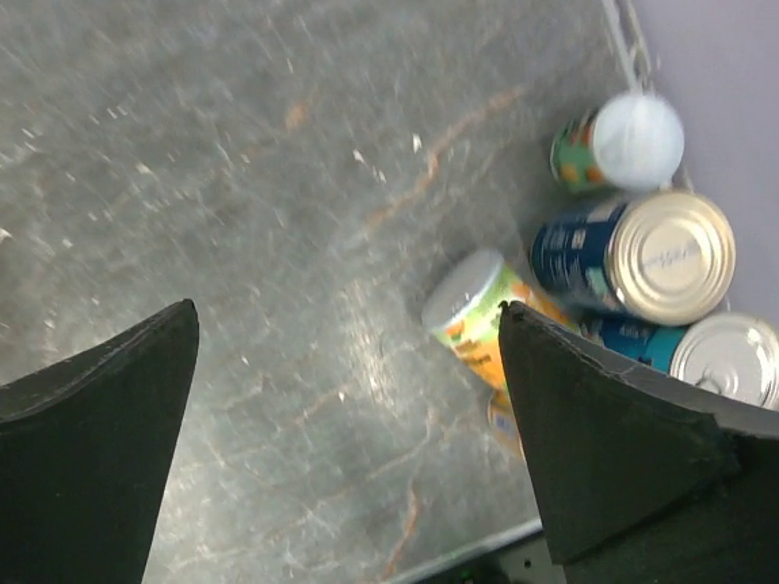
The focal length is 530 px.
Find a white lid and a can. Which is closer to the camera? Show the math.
White lid: at (638, 142), depth ~ 36.3 cm
Can: at (649, 258), depth ~ 32.1 cm
Comparison: 32.1 < 36.3
Closer: can
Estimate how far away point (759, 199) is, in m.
0.416
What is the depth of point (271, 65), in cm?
40.1
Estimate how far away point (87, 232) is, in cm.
38.6
